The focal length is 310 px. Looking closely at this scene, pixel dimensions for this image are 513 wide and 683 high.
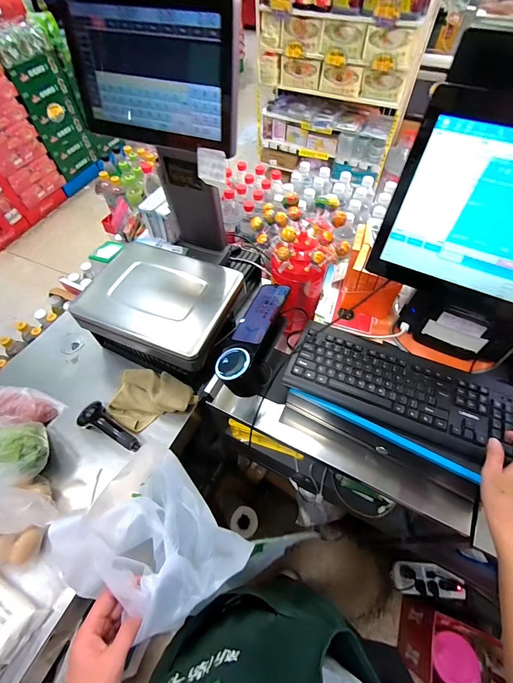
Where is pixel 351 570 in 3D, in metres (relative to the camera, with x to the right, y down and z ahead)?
(0.391, 0.940, 1.270)

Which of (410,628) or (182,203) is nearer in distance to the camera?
(182,203)

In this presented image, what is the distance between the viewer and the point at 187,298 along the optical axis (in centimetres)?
76.2

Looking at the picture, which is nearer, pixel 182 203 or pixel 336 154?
pixel 182 203

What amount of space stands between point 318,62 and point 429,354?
2.236 metres

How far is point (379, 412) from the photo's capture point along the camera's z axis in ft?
1.858

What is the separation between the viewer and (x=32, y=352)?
86.9cm

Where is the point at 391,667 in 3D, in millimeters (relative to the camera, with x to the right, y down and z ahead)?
(184, 445, 423)

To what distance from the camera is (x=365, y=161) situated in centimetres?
229.3

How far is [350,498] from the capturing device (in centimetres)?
79.7

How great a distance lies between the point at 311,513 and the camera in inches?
42.53

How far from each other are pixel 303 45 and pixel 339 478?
8.136 feet

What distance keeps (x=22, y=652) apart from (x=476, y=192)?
0.981 metres

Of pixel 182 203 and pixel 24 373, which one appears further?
pixel 24 373

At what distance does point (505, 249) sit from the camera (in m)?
0.426

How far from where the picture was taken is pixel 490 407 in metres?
0.561

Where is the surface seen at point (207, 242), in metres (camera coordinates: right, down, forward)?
(-0.128, -0.262, 0.816)

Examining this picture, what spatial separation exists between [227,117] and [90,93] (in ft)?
0.906

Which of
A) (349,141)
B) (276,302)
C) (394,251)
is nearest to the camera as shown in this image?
(394,251)

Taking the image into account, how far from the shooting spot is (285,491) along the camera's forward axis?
1.181 metres

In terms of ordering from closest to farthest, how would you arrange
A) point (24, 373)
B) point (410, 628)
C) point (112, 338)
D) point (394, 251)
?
point (394, 251) < point (112, 338) < point (24, 373) < point (410, 628)

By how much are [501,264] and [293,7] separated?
7.666ft

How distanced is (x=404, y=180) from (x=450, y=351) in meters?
0.348
